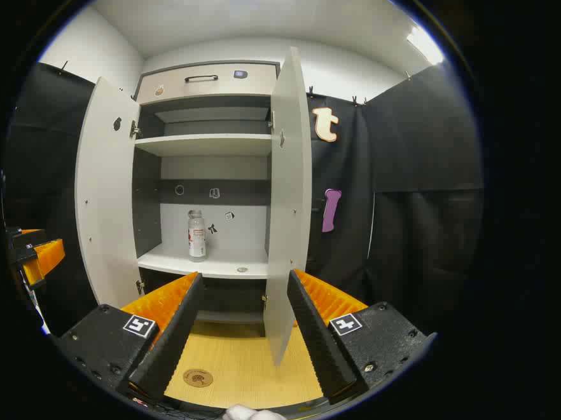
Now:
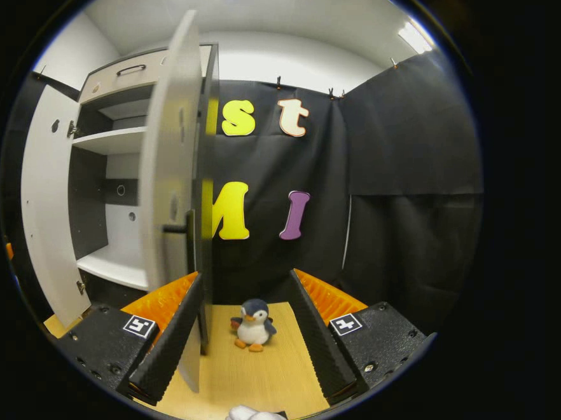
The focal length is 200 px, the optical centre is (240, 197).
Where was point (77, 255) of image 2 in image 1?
[138, 253]
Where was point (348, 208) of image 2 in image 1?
[371, 204]
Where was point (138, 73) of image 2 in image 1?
[210, 82]
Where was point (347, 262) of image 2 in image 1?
[371, 252]
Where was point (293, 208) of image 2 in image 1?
[328, 205]
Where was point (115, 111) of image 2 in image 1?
[173, 115]
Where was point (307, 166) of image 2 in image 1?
[338, 167]
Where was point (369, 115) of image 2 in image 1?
[389, 121]
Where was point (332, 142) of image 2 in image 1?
[357, 145]
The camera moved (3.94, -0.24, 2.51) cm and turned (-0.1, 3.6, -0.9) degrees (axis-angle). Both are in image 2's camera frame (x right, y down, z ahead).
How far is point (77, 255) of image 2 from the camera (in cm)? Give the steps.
In image 1: (138, 253)
Lens distortion: too large to triangulate
Estimated depth ≈ 12.0 cm
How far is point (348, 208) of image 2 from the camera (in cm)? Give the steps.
In image 1: (371, 204)
Lens distortion: too large to triangulate
Estimated depth ≈ 27.4 cm
